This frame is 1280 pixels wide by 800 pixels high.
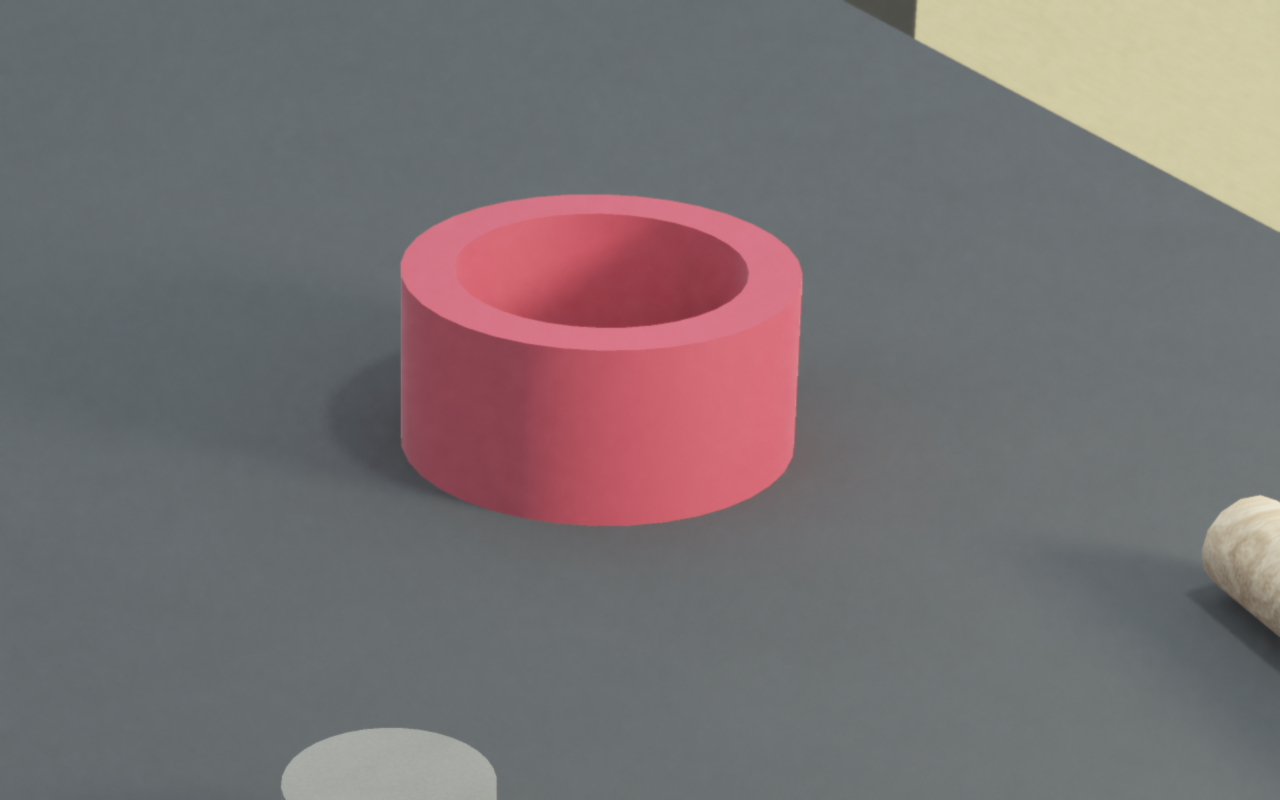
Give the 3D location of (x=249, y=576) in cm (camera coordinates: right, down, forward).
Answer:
(-9.4, 4.3, 88.6)

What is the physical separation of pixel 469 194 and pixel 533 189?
0.020 metres

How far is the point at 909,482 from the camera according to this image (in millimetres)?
943

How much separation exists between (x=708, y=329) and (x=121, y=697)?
17.7 centimetres

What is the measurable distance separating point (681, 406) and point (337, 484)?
9.3 cm

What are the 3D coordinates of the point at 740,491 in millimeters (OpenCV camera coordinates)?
(25, 23, 929)

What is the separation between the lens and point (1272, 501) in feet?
2.898

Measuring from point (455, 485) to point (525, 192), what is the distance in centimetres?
21.1

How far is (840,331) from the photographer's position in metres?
1.030

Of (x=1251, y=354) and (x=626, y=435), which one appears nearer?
(x=626, y=435)

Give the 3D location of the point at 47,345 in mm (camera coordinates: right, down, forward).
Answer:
(-163, -15, 1007)

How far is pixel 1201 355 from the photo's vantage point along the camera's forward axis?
102.2 cm

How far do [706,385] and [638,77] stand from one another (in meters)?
0.326

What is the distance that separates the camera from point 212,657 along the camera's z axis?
0.849 m

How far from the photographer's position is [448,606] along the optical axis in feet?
2.871

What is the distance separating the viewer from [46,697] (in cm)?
83.0

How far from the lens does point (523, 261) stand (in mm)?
976

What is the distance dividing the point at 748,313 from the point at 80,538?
0.175 meters

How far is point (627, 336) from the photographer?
0.904 metres

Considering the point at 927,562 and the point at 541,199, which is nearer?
the point at 927,562
